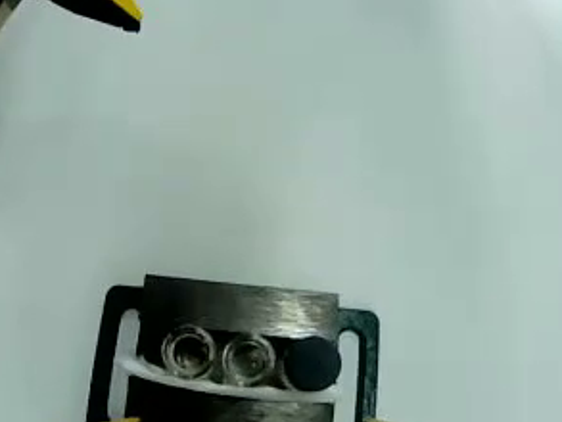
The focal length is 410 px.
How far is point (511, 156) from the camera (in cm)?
24.2
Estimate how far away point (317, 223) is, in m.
0.220
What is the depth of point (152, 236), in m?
0.217
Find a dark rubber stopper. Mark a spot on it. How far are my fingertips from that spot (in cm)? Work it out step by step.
Where the fingertips would meet: pixel (252, 420), depth: about 12.5 cm
Dark rubber stopper: pixel (311, 361), depth: about 13.0 cm
Ahead = object depth - fingertip depth = 13.0 - 12.5 = 0.5 cm
Right of the fingertips: about 2.0 cm
Down from the fingertips: about -1.9 cm
Total distance = sqrt(ahead^2 + right^2 + down^2) = sqrt(0.5^2 + 2.0^2 + (-1.9)^2) = 2.8 cm
